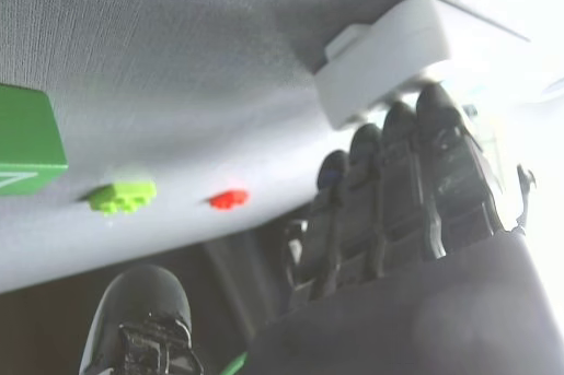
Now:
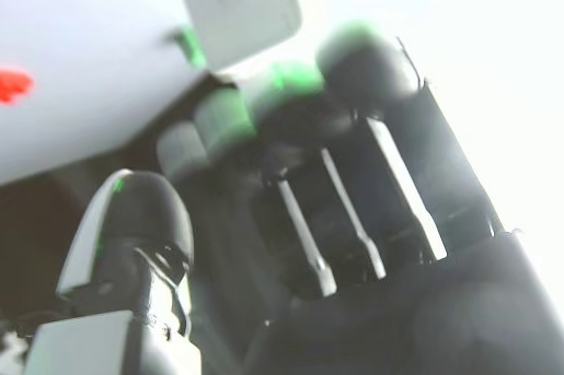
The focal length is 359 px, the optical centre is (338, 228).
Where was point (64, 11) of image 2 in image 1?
[298, 161]
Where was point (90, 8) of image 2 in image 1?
[312, 157]
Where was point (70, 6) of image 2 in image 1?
[304, 158]
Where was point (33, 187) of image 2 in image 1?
[189, 253]
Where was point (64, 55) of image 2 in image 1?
[276, 180]
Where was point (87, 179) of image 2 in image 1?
[228, 251]
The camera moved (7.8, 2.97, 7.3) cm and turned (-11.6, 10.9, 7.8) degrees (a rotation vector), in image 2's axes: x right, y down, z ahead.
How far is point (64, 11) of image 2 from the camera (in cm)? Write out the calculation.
Match in image 1: (298, 161)
Lens distortion: too large to triangulate
Depth by eye ≈ 25.5 cm
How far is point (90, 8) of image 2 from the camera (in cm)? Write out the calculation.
Match in image 1: (312, 157)
Lens distortion: small
With the camera's turn undone = (312, 157) rotated by (11.6, -10.9, -7.8) degrees = (222, 83)
Shift in x = 222 - 90 = 132 px
Pixels from centre = 222 - 338 = -116 px
Depth = (focal length × move right - pixels from centre × move ahead) / shift = (359 × 7.8 - (-116) × 7.3) / 132 = (2800.2 - (-846.8)) / 132 = 3647 / 132 = 27.6 cm
